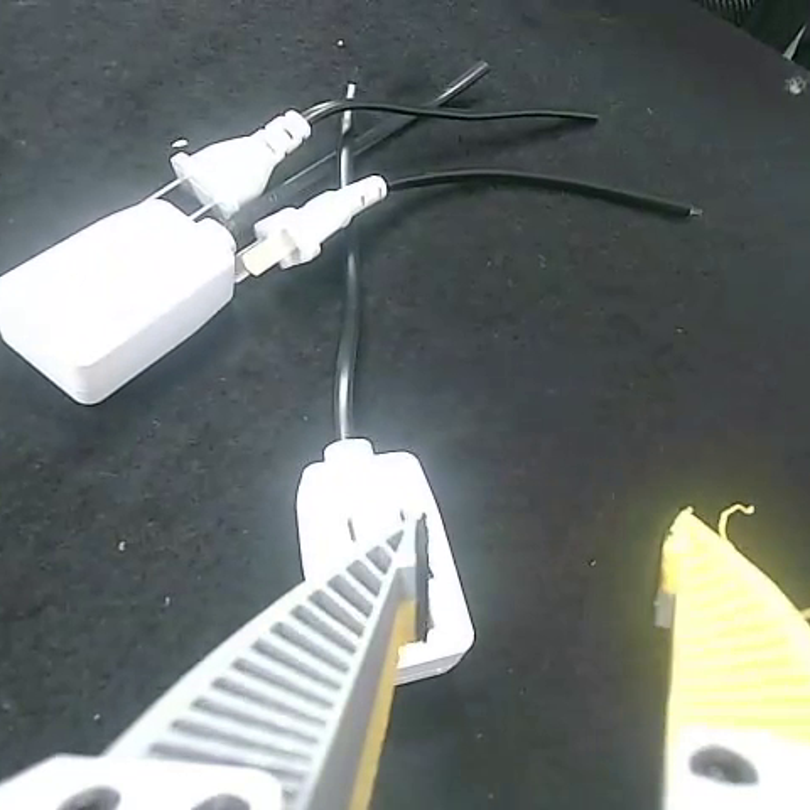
Question: Starting from the centre of the picture, which direction leads away from the plug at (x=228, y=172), left or right?
Answer: Right.

Question: Does the left side of the frame lie nearer to the plug than the right side does?
Answer: Yes.

